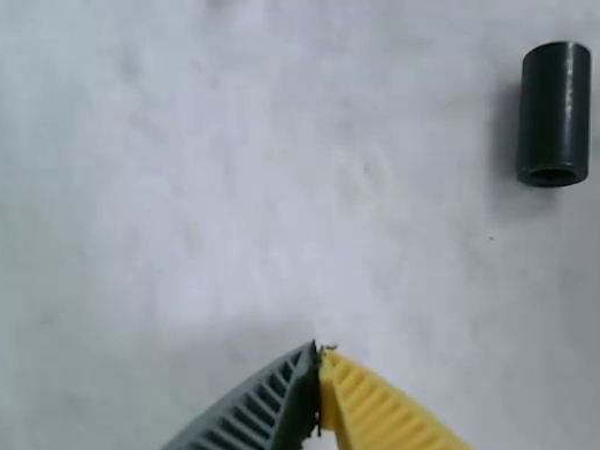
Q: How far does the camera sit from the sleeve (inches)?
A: 5.2 inches
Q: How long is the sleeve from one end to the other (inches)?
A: 1.4 inches
